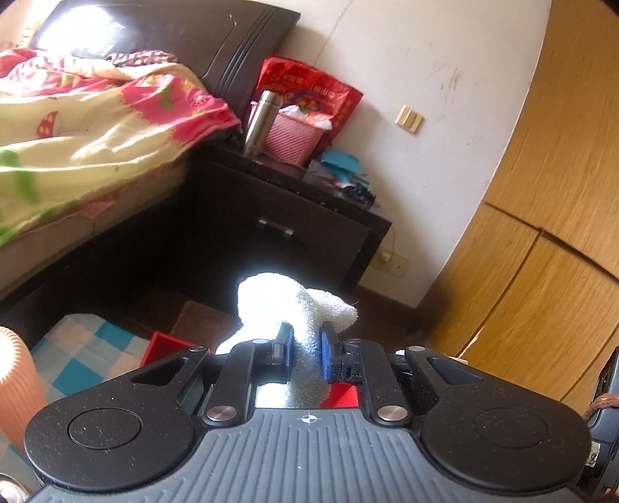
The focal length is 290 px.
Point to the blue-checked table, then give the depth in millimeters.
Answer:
(89, 348), 299 millimeters

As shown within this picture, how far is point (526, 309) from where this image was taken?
64.2 cm

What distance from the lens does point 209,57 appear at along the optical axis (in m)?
0.79

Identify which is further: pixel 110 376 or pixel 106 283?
pixel 106 283

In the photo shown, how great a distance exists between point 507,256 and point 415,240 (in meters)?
0.43

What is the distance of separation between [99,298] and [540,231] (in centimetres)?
114.5

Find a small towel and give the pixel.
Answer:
(298, 310)

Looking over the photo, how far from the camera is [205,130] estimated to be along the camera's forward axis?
631 millimetres

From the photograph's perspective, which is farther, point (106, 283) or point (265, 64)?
point (265, 64)

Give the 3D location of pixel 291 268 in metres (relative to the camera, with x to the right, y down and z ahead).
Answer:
(-0.047, 0.020, 0.783)

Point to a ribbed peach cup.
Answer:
[16, 387]

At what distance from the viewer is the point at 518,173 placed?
33.14 inches

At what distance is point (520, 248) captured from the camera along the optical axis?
744mm

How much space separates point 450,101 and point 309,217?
80.4 centimetres

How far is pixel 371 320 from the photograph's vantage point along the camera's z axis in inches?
49.33

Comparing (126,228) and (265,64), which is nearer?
(126,228)

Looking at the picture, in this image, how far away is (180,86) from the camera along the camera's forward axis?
2.181ft

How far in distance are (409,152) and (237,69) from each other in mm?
714

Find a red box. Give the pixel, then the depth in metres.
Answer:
(165, 346), 0.316 metres

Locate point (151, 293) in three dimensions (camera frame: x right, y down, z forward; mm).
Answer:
(-448, 90, 737)

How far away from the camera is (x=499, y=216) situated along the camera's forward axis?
903 mm
